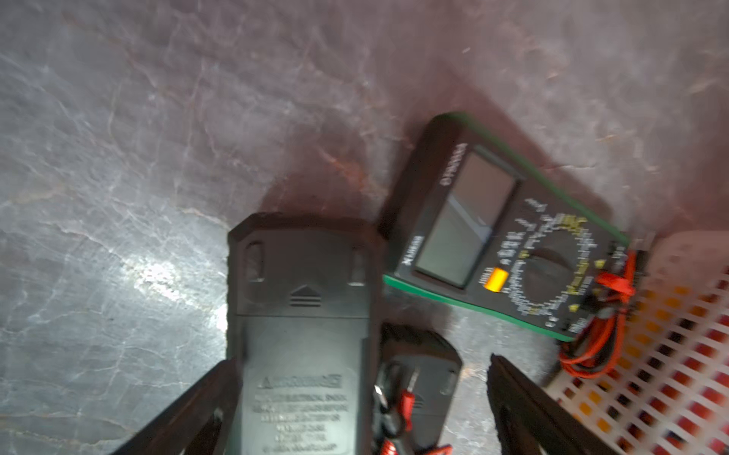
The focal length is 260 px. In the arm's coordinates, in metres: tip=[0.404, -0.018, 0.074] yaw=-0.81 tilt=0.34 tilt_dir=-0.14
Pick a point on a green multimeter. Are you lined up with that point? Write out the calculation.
Green multimeter: at (493, 237)
Going straight down, the gripper lands at: (354, 346)
Error right in the image ≈ 0.083 m
Error up in the image ≈ 0.032 m
Image right, in the arm's axes = (cos(yaw), sin(yaw)) = (cos(-0.81), sin(-0.81)) = (0.689, -0.724)
Image up, in the arm's axes = (-sin(yaw), cos(yaw)) = (0.724, 0.689)
Move = error right × image right + error up × image up = 0.083 × (0.689, -0.724) + 0.032 × (0.724, 0.689) = (0.080, -0.038) m
Target = tip + move = (0.404, -0.018) + (0.080, -0.038) = (0.484, -0.056) m
Length of the move = √(0.080² + (-0.038)²) = 0.089 m
Lined up (within 0.02 m)? 0.089 ≥ 0.02, so no
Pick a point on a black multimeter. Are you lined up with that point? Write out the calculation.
Black multimeter: at (303, 316)
Going straight down, the gripper lands at: (354, 346)
Error right in the image ≈ -0.019 m
Error up in the image ≈ 0.014 m
Image right, in the arm's axes = (cos(yaw), sin(yaw)) = (cos(-0.81), sin(-0.81)) = (0.689, -0.724)
Image up, in the arm's axes = (-sin(yaw), cos(yaw)) = (0.724, 0.689)
Move = error right × image right + error up × image up = -0.019 × (0.689, -0.724) + 0.014 × (0.724, 0.689) = (-0.003, 0.023) m
Target = tip + move = (0.404, -0.018) + (-0.003, 0.023) = (0.401, 0.005) m
Length of the move = √((-0.003)² + 0.023²) = 0.023 m
Lined up (within 0.02 m)? 0.023 ≥ 0.02, so no
